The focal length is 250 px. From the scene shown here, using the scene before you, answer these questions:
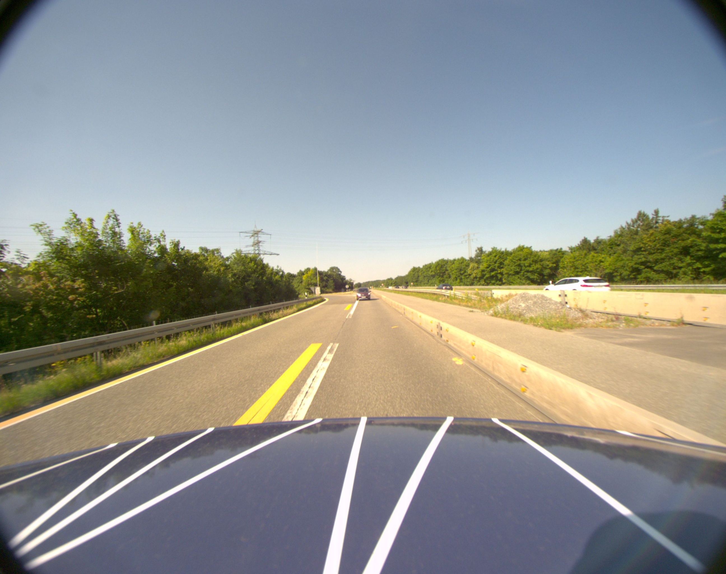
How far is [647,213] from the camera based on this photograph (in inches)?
1565

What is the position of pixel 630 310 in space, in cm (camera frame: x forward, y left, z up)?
(897, -934, -73)

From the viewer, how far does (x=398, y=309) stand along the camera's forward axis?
15.1 metres

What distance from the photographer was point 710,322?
6786mm

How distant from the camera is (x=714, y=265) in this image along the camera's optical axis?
2038 centimetres

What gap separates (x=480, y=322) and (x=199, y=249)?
22.4m

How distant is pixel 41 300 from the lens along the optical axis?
26.9ft

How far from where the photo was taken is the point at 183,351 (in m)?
7.29

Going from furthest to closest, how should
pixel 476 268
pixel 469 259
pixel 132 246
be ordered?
pixel 469 259, pixel 476 268, pixel 132 246

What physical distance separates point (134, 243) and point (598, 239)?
7224cm

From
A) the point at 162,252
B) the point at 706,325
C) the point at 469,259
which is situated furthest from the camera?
the point at 469,259

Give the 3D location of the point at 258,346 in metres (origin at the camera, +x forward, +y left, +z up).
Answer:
(7.80, 3.24, -1.73)

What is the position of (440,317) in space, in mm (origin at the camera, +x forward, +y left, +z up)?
(12709, -3771, -1362)

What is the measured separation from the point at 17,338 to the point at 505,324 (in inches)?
602

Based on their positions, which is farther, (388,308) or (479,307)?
(388,308)

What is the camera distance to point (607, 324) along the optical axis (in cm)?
826

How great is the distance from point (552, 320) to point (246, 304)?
21.3 metres

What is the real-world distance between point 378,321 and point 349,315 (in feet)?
12.6

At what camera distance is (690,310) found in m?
7.20

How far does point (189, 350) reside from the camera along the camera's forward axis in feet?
23.9

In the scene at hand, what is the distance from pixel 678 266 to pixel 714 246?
151 inches

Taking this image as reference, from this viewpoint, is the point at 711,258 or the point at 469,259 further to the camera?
the point at 469,259

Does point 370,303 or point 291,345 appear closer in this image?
point 291,345
